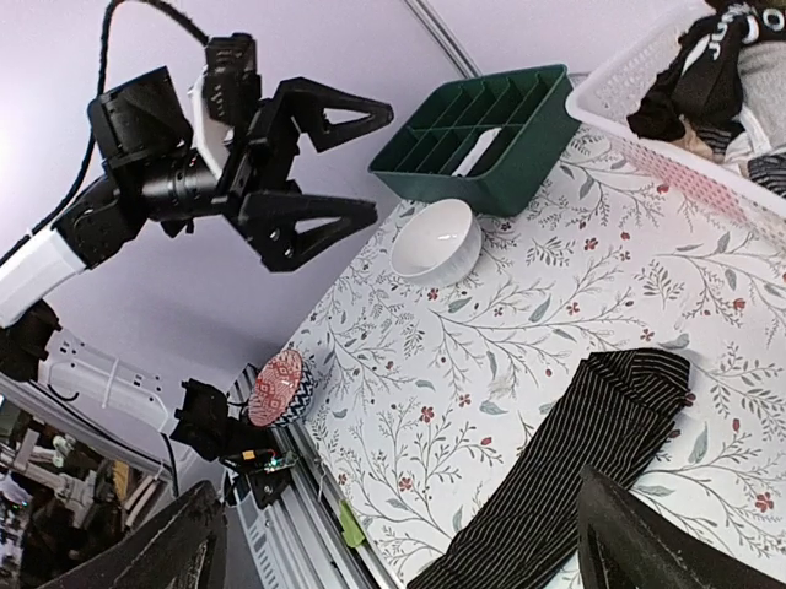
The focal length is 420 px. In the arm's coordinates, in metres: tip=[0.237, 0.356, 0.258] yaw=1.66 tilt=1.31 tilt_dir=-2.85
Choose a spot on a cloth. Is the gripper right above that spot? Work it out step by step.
Cloth: at (612, 420)
Going straight down, the gripper lands at: (613, 558)
Offset right in the image ≈ 0.028 m
Offset up in the image ≈ 0.101 m
Image right, in the arm's axes = (cos(yaw), sin(yaw)) = (cos(1.66), sin(1.66)) = (-0.089, 0.996)
Image up, in the arm's axes = (-sin(yaw), cos(yaw)) = (-0.996, -0.089)
Move = offset right × image right + offset up × image up = 0.028 × (-0.089, 0.996) + 0.101 × (-0.996, -0.089) = (-0.103, 0.019) m
Target = tip + move = (0.237, 0.356) + (-0.103, 0.019) = (0.134, 0.375) m
Distance to move = √((-0.103)² + 0.019²) = 0.105 m
Lined up (within 0.02 m)? 0.105 ≥ 0.02, so no
